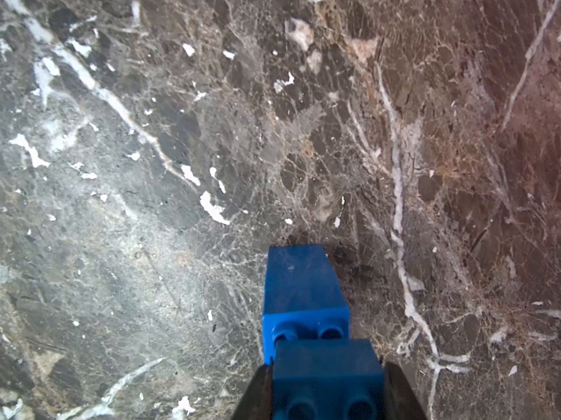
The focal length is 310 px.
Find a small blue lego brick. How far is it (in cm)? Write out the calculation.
Location: (304, 303)
Edge pixels: (264, 306), (345, 301)
Size in pixels = sqrt((345 - 264)^2 + (306 - 301)^2) = 81 px
True size: about 3.2 cm
Depth = focal length * true size / size in pixels = 310 * 3.2 / 81 = 12.2 cm
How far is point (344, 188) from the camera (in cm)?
18.4
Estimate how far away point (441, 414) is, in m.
0.221
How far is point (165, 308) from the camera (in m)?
0.180
